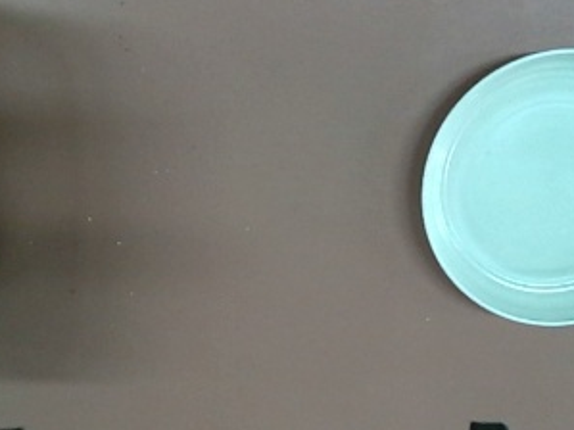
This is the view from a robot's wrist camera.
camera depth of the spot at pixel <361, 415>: 58.6 centimeters.
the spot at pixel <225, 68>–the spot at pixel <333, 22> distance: 8.2 centimeters.
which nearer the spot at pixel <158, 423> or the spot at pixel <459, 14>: The spot at pixel <459, 14>.
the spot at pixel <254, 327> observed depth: 56.7 centimeters.
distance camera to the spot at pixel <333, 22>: 50.9 centimeters.
